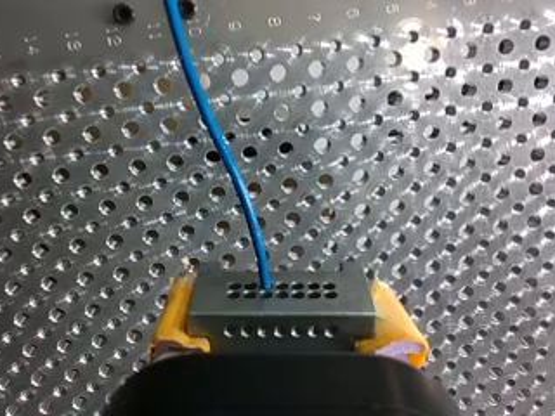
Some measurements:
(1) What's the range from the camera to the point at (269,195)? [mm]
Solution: 290
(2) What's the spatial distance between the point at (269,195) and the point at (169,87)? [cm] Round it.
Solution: 8
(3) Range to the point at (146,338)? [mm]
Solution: 307
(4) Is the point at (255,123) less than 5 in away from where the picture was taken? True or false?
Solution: False
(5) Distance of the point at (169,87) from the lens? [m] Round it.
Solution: 0.27
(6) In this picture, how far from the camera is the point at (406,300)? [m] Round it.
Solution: 0.32
